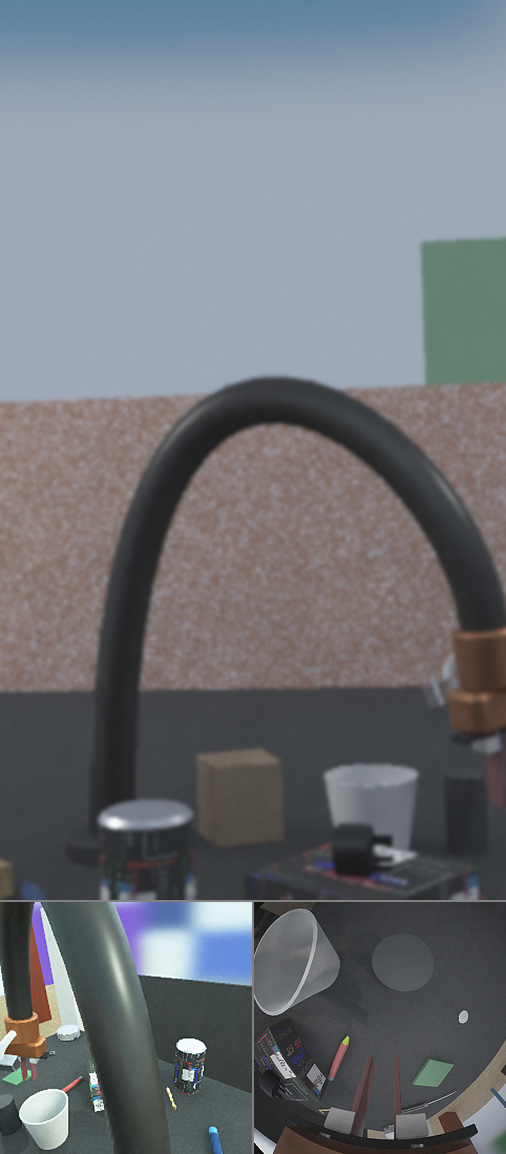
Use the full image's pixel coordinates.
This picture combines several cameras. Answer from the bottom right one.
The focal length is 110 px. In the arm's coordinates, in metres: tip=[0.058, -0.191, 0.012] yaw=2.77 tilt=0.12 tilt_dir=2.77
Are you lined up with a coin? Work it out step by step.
Coin: pixel (463, 1016)
Spot straight below the gripper: (382, 1035)
Offset right in the picture ≈ 0.127 m
Offset up in the picture ≈ 0.025 m
Picture right, in the arm's axes = (cos(yaw), sin(yaw)) = (cos(2.77), sin(2.77)) = (-0.932, 0.363)
Picture up, in the arm's axes = (-sin(yaw), cos(yaw)) = (-0.363, -0.932)
Move = offset right × picture right + offset up × picture up = 0.127 × (-0.932, 0.363) + 0.025 × (-0.363, -0.932) = (-0.127, 0.023) m
Goal = tip + move = (0.058, -0.191) + (-0.127, 0.023) = (-0.069, -0.168) m
Length of the move = √((-0.127)² + 0.023²) = 0.129 m
Lined up (within 0.02 m)? 0.129 ≥ 0.02, so no
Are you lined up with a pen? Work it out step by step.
Pen: pixel (338, 1057)
Spot straight below the gripper: (382, 1035)
Offset right in the picture ≈ -0.065 m
Offset up in the picture ≈ -0.026 m
Picture right, in the arm's axes = (cos(yaw), sin(yaw)) = (cos(2.77), sin(2.77)) = (-0.932, 0.363)
Picture up, in the arm's axes = (-sin(yaw), cos(yaw)) = (-0.363, -0.932)
Move = offset right × picture right + offset up × picture up = -0.065 × (-0.932, 0.363) + (-0.026) × (-0.363, -0.932) = (0.070, 0.001) m
Goal = tip + move = (0.058, -0.191) + (0.070, 0.001) = (0.128, -0.190) m
Length of the move = √(0.070² + 0.001²) = 0.070 m
Lined up (within 0.02 m)? 0.070 ≥ 0.02, so no
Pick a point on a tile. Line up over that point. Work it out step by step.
Tile: pixel (432, 1072)
Spot straight below the gripper: (382, 1035)
Offset right in the picture ≈ 0.083 m
Offset up in the picture ≈ -0.076 m
Picture right, in the arm's axes = (cos(yaw), sin(yaw)) = (cos(2.77), sin(2.77)) = (-0.932, 0.363)
Picture up, in the arm's axes = (-sin(yaw), cos(yaw)) = (-0.363, -0.932)
Move = offset right × picture right + offset up × picture up = 0.083 × (-0.932, 0.363) + (-0.076) × (-0.363, -0.932) = (-0.050, 0.101) m
Goal = tip + move = (0.058, -0.191) + (-0.050, 0.101) = (0.008, -0.090) m
Length of the move = √((-0.050)² + 0.101²) = 0.113 m
Lined up before the move (within 0.02 m)? 0.113 ≥ 0.02, so no
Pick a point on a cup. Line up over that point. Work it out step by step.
Cup: pixel (294, 963)
Spot straight below the gripper: (382, 1035)
Offset right in the picture ≈ -0.108 m
Offset up in the picture ≈ 0.108 m
Picture right, in the arm's axes = (cos(yaw), sin(yaw)) = (cos(2.77), sin(2.77)) = (-0.932, 0.363)
Picture up, in the arm's axes = (-sin(yaw), cos(yaw)) = (-0.363, -0.932)
Move = offset right × picture right + offset up × picture up = -0.108 × (-0.932, 0.363) + 0.108 × (-0.363, -0.932) = (0.061, -0.140) m
Goal = tip + move = (0.058, -0.191) + (0.061, -0.140) = (0.119, -0.331) m
Length of the move = √(0.061² + (-0.140)²) = 0.153 m
Lined up before the move (within 0.02 m)? 0.153 ≥ 0.02, so no
